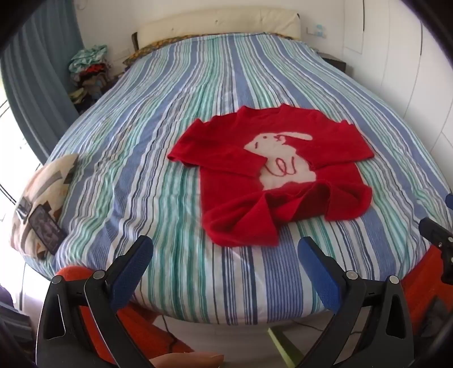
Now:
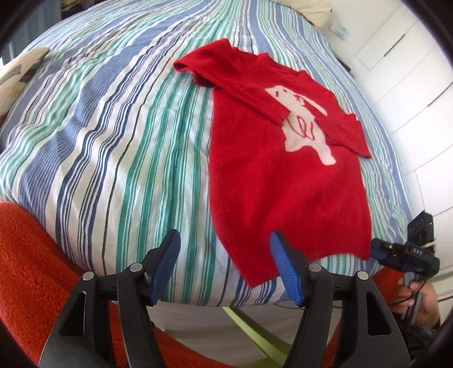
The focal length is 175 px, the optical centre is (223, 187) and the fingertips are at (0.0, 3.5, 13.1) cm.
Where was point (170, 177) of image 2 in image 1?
[176, 242]
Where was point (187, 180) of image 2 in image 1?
[185, 242]
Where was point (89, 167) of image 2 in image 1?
[129, 243]
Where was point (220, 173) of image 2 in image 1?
[207, 232]
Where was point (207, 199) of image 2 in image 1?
[198, 251]
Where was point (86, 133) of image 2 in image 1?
[124, 222]
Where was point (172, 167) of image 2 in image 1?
[177, 235]
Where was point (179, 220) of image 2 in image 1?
[181, 267]
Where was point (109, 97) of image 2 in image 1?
[133, 194]
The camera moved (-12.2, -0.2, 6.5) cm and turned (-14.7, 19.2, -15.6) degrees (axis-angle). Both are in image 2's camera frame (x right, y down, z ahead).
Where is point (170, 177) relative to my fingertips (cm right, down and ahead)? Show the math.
In image 1: (176, 242)
Lens distortion: too large to triangulate
Depth by eye ≈ 17.3 cm
Right of the camera ≈ -5.4 cm
Down from the camera ≈ -1.0 cm
Offset = (right, down, depth) − fingertips = (-5.4, -1.0, 17.3) − (0.0, 3.5, 13.1) = (-5.4, -4.5, 4.2) cm
Is that point where the fingertips would close? no
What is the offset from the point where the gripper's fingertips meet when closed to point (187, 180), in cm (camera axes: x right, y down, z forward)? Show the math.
In image 1: (185, 242)
Lens distortion: small
Corrected for the turn = (185, 242) rotated by (14.7, -19.2, 15.6) degrees = (110, 178)
Shift in x = 110 − 187 = -77 px
Pixels from centre = 110 − 223 = -113 px
Depth = (focal length × move right − pixels from centre × move ahead) / shift = (175 × (-12.2) − (-113) × 6.5) / (-77) = (-2135 − (-734.5)) / (-77) = -1400.5 / (-77) = 18.2 cm
Right of the camera = (x − centre x) × depth / focal length = (187 − 223) × 18.2 / 175 = -3.7 cm
Down from the camera = (y − centre y) × depth / focal length = (180 − 187) × 18.2 / 175 = -0.7 cm
Offset = (right, down, depth) − fingertips = (-3.7, -0.7, 18.2) − (0.0, 3.5, 13.1) = (-3.7, -4.2, 5.1) cm
Is that point where the fingertips would close? no
